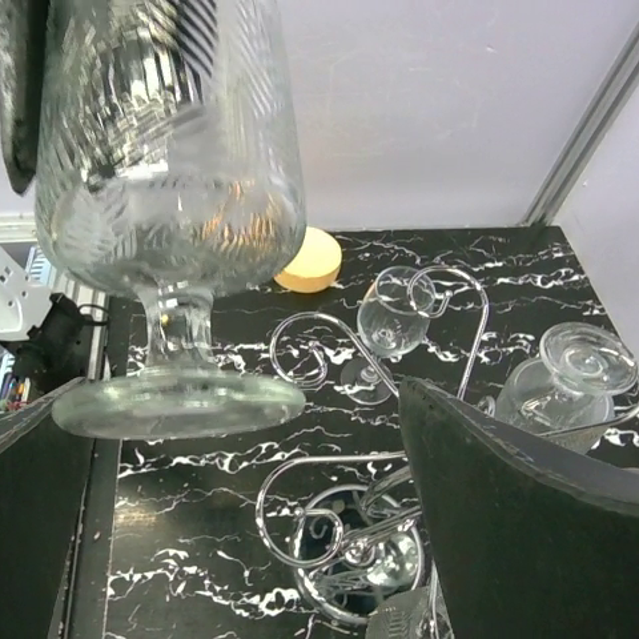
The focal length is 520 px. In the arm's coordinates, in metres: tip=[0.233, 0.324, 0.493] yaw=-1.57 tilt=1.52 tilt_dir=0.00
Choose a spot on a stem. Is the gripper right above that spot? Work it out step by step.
Stem: pixel (177, 312)
Where the gripper would land: (238, 627)
Offset right in the picture: about -0.017 m
Offset up in the picture: about 0.001 m
Picture right, in the arm's axes = (cos(yaw), sin(yaw)) = (cos(-1.57), sin(-1.57)) = (0.001, -1.000)
Picture up, in the arm's axes = (-sin(yaw), cos(yaw)) = (1.000, 0.001)
Move = offset right * picture right + offset up * picture up = -0.017 * (0.001, -1.000) + 0.001 * (1.000, 0.001) = (0.001, 0.017) m
New position = tip + move = (0.233, 0.324) + (0.001, 0.017) = (0.234, 0.341) m
Length of the move = sqrt(0.001^2 + 0.017^2) = 0.017 m
Lined up (within 0.02 m)? 0.017 < 0.02, so yes
